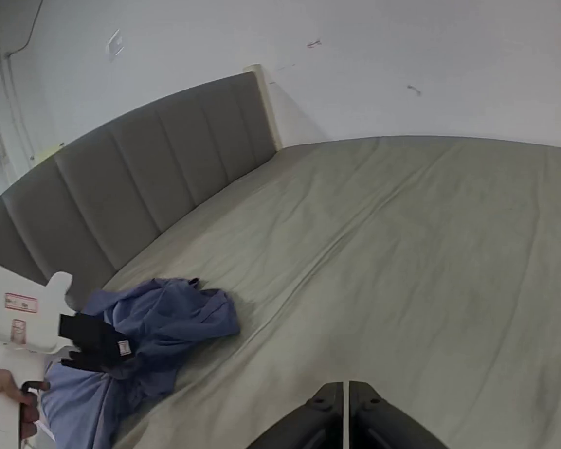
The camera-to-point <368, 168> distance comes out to 68.0 centimetres.
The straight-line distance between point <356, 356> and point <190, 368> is 20.7 centimetres.
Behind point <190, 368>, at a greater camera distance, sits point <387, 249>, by 6.8 centimetres.
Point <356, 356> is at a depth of 24.8 centimetres.
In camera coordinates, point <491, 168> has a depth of 50.8 centimetres.
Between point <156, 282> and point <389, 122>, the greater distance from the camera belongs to point <389, 122>.
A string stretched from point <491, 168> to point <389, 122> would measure 45.8 centimetres.
